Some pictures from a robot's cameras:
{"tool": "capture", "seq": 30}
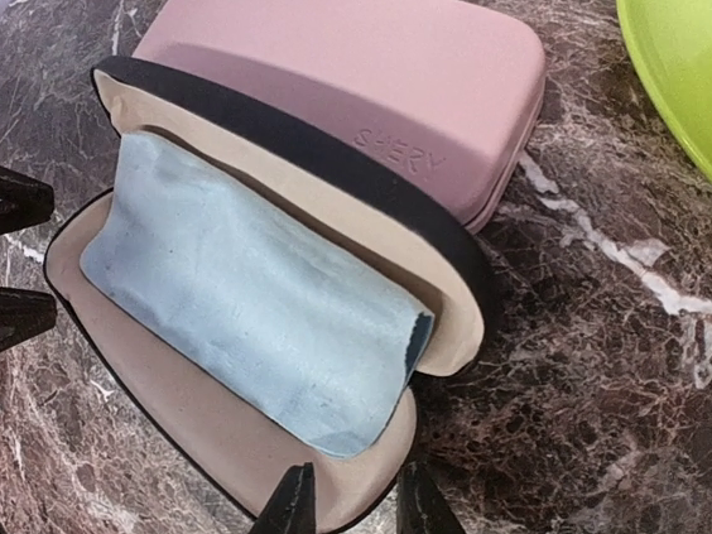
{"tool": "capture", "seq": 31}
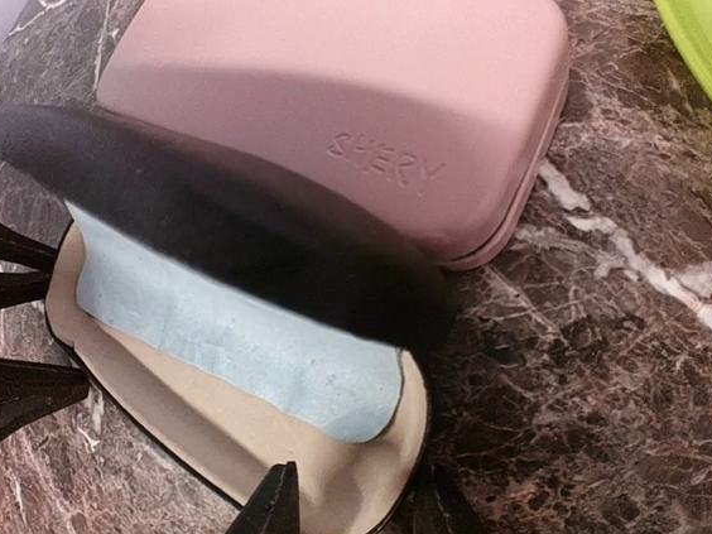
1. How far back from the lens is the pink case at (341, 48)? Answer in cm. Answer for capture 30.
12.0
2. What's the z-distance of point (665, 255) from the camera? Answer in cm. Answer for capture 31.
8.5
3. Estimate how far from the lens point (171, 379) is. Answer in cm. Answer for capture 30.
12.6
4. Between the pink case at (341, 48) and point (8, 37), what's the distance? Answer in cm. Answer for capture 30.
44.6
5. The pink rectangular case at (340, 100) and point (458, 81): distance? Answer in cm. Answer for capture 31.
2.6
